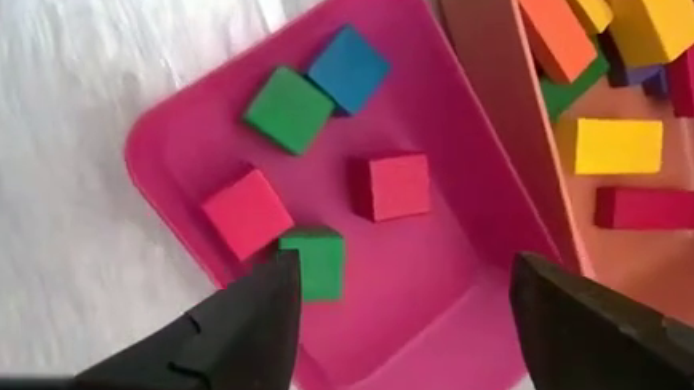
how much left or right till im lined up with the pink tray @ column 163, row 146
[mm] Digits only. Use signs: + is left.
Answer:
+96
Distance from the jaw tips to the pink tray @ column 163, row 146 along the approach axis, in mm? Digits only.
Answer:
134
